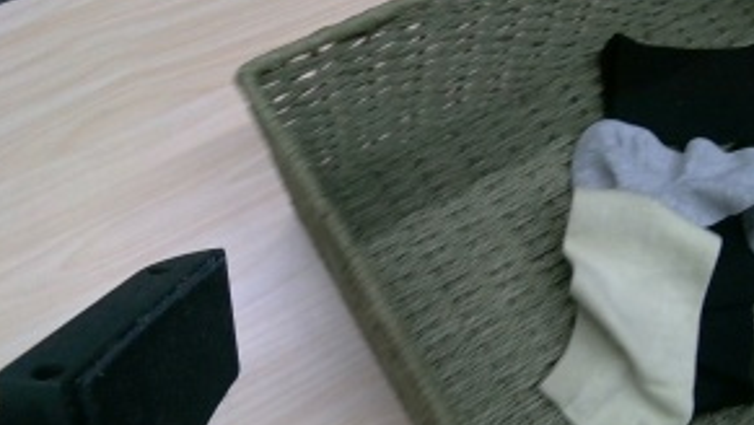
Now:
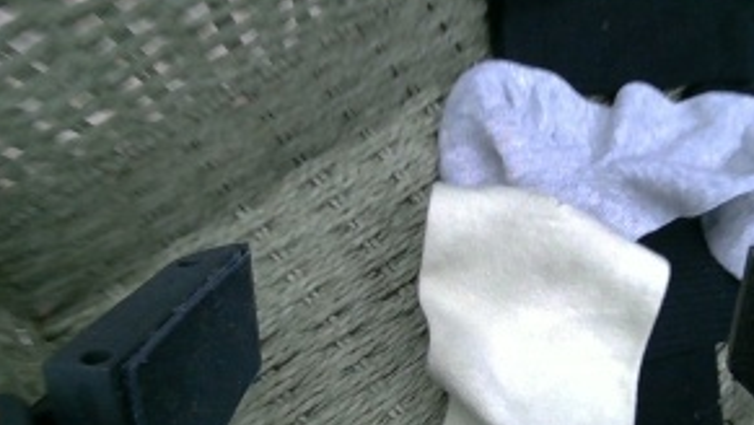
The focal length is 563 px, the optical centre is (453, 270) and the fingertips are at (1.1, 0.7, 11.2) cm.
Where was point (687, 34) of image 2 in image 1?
[735, 110]
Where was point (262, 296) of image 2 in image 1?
[458, 252]
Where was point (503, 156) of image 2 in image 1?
[616, 174]
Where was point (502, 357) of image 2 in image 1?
[616, 290]
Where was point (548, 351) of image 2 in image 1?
[643, 290]
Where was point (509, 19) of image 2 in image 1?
[617, 96]
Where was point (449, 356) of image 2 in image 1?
[584, 286]
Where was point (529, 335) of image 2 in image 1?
[632, 280]
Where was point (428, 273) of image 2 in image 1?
[570, 237]
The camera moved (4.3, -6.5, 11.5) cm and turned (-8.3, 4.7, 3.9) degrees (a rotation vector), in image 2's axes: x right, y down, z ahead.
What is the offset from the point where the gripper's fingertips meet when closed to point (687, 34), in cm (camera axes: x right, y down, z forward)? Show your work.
Match in image 1: (735, 110)
Lens distortion: small
Without the rotation = (735, 110) rotated by (8.3, -4.7, -3.9) degrees = (679, 7)
Parallax in y = 7 - 34 = -27 px
Pixels from centre = 7 - 270 = -263 px
Depth = (focal length × move down - pixels from centre × move ahead) / parallax = (563 × (-6.5) - (-263) × 11.5) / (-27) = (-3659.5 - (-3024.5)) / (-27) = -635 / (-27) = 23.5 cm
Right of the camera ≈ 9.9 cm
Down from the camera ≈ -9.9 cm
Offset = (right, down, depth) - fingertips = (9.9, -9.9, 23.5) - (1.1, 0.7, 11.2) = (8.8, -10.6, 12.3) cm
Between the fingers? no
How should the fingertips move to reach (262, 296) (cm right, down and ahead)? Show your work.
Match in image 1: (458, 252)
Lens distortion: small
Without the rotation = (458, 252) rotated by (8.3, -4.7, -3.9) degrees = (407, 171)
Parallax in x = 407 - 262 = 145 px
Pixels from centre = 407 - 453 = -46 px
Depth = (focal length × move right - pixels from centre × move ahead) / parallax = (563 × 4.3 - (-46) × 11.5) / 145 = (2420.9 - (-529)) / 145 = 2949.9 / 145 = 20.3 cm
Right of the camera = (x - centre x) × depth / focal length = (262 - 453) × 20.3 / 563 = -6.9 cm
Down from the camera = (y - centre y) × depth / focal length = (296 - 270) × 20.3 / 563 = 0.9 cm
Offset = (right, down, depth) - fingertips = (-6.9, 0.9, 20.3) - (1.1, 0.7, 11.2) = (-8.0, 0.2, 9.1) cm
Between the fingers? no
